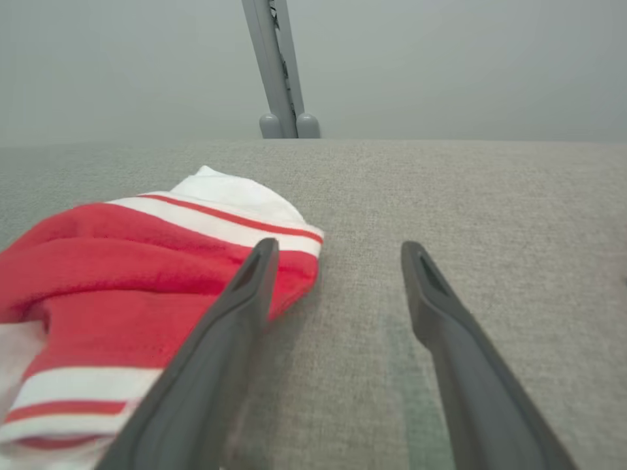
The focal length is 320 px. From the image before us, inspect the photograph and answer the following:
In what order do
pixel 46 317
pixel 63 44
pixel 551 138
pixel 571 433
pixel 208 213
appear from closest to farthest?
1. pixel 571 433
2. pixel 46 317
3. pixel 208 213
4. pixel 551 138
5. pixel 63 44

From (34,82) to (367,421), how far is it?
2.808ft

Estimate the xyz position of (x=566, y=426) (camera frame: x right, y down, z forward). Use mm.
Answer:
(84, 64, 96)

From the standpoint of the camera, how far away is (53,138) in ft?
2.430

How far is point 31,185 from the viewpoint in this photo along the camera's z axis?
0.264m

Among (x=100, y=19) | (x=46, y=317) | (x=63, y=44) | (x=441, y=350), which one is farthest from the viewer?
(x=63, y=44)

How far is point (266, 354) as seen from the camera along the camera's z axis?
0.130 metres

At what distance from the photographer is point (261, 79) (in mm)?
528

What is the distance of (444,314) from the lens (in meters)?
0.075

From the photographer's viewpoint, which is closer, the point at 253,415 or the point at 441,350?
the point at 441,350

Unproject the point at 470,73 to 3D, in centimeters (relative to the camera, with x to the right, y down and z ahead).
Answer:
(23.0, -23.8, 43.8)

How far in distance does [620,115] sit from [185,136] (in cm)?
75.0

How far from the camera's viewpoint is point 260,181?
0.225m

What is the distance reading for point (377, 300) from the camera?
0.140 meters

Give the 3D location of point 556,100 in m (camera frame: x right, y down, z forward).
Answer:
(0.362, -0.202, 0.430)

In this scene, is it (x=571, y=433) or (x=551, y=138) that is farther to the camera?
(x=551, y=138)

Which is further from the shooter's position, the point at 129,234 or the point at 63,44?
the point at 63,44

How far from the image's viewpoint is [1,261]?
0.124m

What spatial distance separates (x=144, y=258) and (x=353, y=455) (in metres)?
0.103

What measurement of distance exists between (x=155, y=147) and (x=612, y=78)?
586 millimetres

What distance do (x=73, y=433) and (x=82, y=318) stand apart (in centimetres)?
3.5

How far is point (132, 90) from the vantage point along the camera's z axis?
600mm

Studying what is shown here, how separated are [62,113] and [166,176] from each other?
632mm
